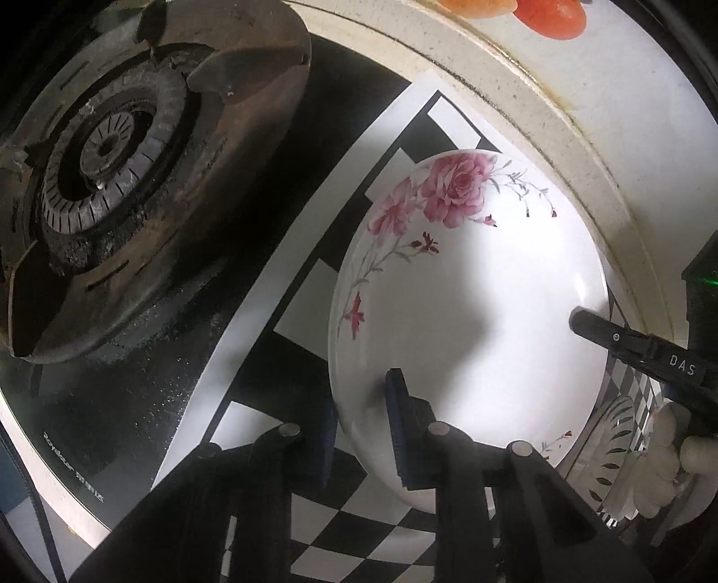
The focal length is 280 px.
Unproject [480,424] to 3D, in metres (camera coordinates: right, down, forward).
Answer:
(0.072, 0.074, 0.142)

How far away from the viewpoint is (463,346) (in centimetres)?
14.8

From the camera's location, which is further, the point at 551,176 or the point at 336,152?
the point at 551,176

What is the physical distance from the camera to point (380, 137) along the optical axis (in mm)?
132

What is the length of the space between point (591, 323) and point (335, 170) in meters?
0.204

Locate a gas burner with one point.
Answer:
(111, 179)

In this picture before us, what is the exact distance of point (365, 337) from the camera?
12.2 centimetres

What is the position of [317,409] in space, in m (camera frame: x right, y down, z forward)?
(-0.016, 0.039, 0.092)

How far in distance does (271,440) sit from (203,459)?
0.91 inches

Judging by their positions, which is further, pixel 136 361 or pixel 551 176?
pixel 551 176

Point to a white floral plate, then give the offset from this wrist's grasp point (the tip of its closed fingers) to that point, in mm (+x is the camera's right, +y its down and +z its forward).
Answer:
[471,323], offset (65, -22, 20)

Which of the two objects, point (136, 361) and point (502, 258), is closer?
point (136, 361)

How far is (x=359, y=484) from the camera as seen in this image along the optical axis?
0.127 metres

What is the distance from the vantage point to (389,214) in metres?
0.117

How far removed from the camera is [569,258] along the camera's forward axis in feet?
0.504

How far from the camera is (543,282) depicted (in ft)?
0.511

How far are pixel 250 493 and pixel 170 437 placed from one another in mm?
86

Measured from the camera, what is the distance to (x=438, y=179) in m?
0.126

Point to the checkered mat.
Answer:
[286, 314]

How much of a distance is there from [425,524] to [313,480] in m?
0.141
